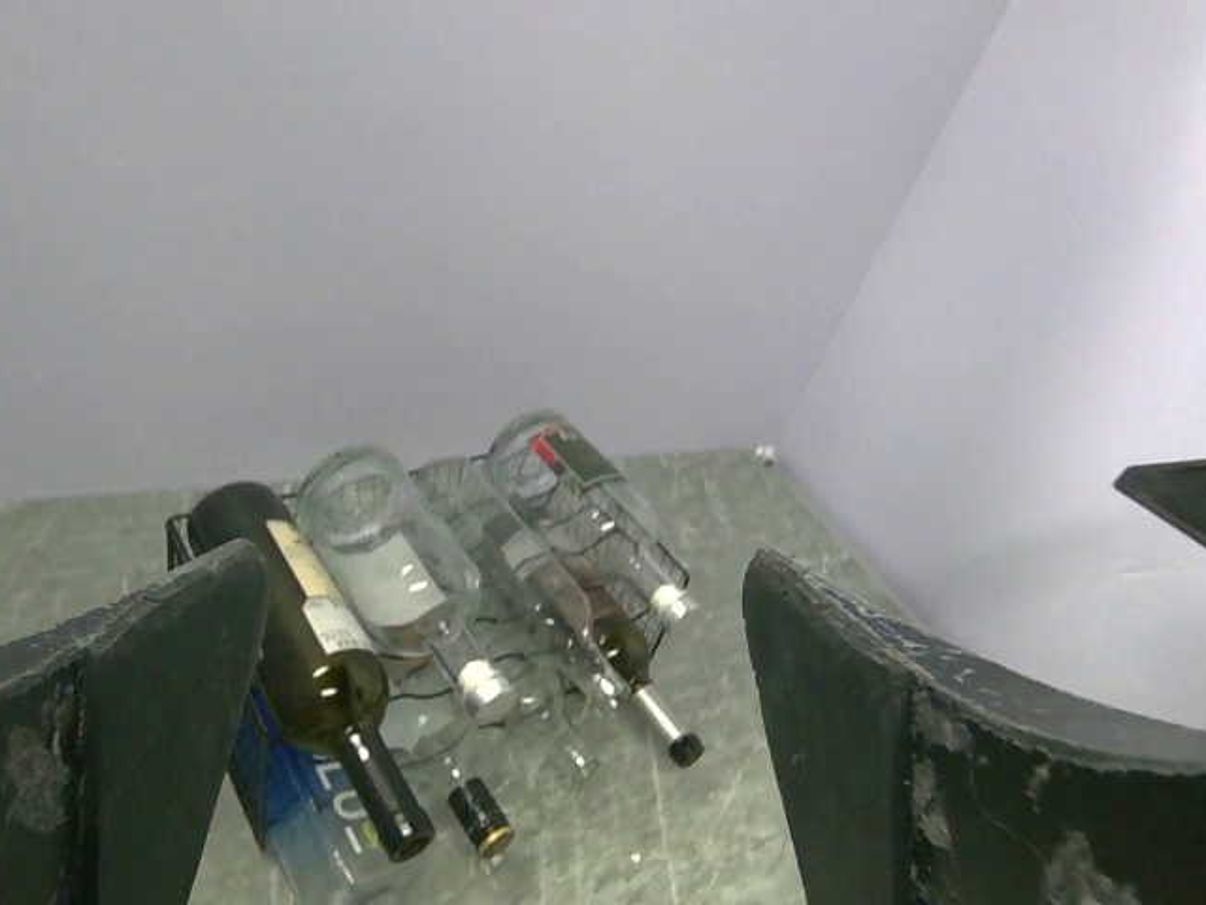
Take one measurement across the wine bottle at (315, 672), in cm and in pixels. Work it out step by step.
Physical size ≈ 6.7 cm
Opposite edges: (266, 695), (371, 647)
Size in pixels = √((371 − 266)² + (695 − 647)²) = 115 px
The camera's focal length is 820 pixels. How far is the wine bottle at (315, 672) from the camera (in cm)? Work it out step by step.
Depth = focal length × physical size / size in pixels = 820 × 6.7 / 115 = 47.8 cm
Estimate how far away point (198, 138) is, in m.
0.643
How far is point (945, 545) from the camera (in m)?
0.980
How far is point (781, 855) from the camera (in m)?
0.669
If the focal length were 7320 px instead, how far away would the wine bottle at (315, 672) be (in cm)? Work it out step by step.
Depth = focal length × physical size / size in pixels = 7320 × 6.7 / 115 = 426.5 cm
